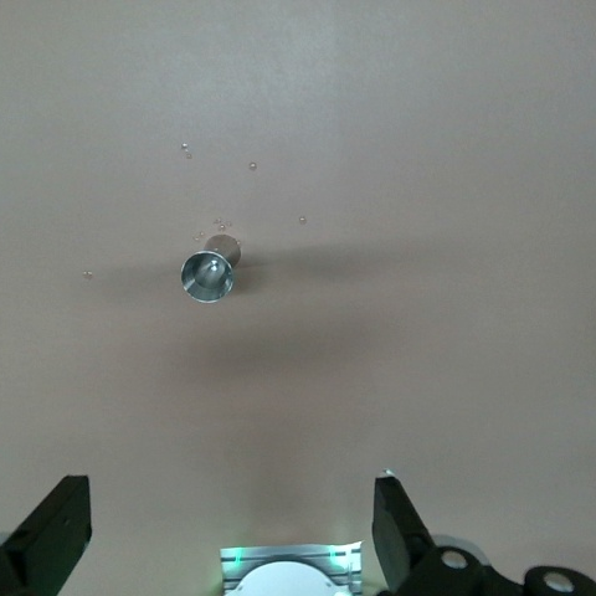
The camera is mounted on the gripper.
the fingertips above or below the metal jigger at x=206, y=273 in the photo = below
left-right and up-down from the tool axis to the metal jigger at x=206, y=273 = 44 millimeters to the left; 64 millimeters up
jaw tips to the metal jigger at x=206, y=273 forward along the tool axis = 283 millimeters
